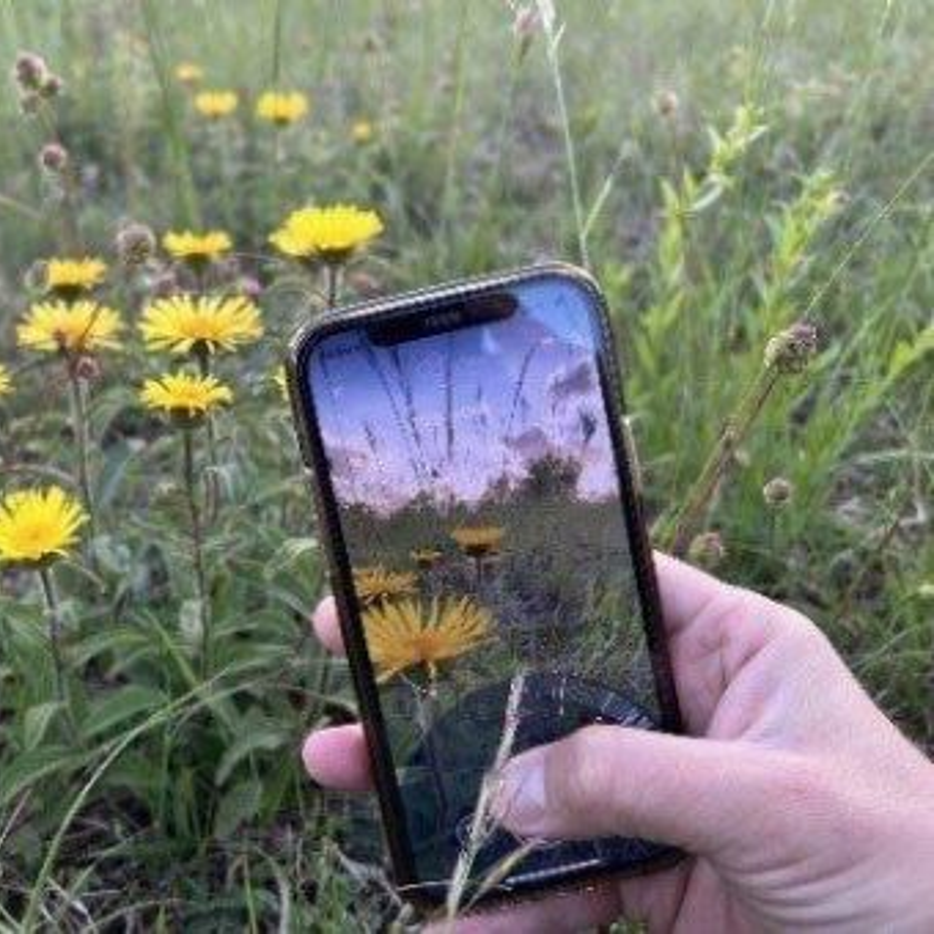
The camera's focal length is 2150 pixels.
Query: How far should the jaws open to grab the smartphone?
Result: 7.6 centimeters.
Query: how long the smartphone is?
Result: 14.7 centimeters.
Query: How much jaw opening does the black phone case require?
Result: 7.4 centimeters.
